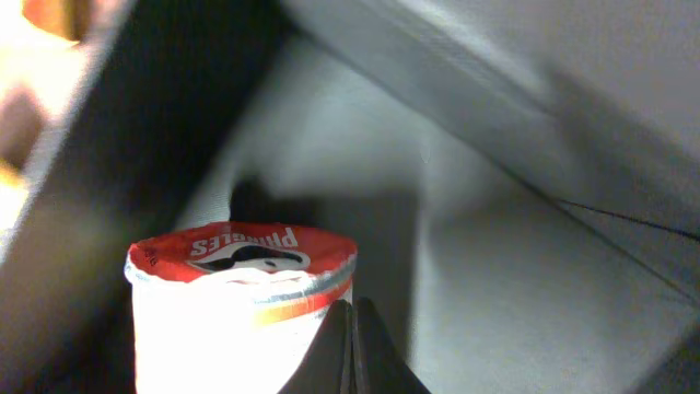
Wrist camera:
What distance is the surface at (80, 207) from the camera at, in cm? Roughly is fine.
10 centimetres.
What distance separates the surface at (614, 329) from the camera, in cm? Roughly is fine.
14 centimetres.
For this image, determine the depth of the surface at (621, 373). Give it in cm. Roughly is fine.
14 centimetres.
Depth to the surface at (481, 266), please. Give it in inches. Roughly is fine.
6 inches.
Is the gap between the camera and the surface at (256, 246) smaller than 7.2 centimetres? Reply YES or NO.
NO.
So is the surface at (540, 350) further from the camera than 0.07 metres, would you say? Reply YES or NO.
YES.
